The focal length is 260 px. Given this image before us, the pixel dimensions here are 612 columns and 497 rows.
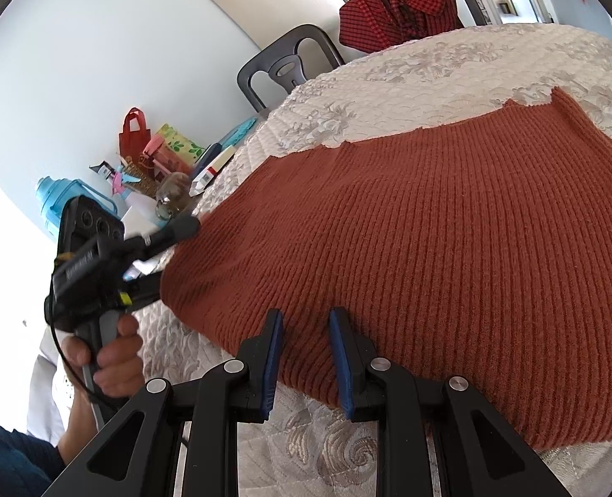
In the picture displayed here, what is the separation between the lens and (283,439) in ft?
0.334

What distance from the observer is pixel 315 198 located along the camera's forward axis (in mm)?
178

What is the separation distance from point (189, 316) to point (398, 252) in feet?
0.485

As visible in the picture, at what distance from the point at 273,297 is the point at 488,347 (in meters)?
0.108

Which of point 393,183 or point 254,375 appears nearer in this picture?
point 254,375

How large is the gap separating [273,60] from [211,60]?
38.5 cm

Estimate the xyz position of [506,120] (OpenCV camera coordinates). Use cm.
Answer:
(13.4, -8.6, 11.6)

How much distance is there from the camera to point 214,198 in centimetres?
40.1

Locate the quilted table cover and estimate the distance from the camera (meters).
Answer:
(411, 67), 0.282 meters

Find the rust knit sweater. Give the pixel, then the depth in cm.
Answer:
[453,238], 10.0 cm

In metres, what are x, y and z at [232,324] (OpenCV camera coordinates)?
(-0.043, 0.044, 0.141)

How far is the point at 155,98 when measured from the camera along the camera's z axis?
0.724 meters

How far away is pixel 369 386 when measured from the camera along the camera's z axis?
0.226ft

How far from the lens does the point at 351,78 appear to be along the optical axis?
40.6 centimetres

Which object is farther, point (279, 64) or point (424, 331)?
point (279, 64)

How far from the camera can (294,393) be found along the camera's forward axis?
11.5 centimetres

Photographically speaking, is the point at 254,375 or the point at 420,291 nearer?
the point at 254,375

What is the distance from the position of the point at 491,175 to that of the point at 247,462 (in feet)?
0.663

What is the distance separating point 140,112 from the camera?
0.637 m
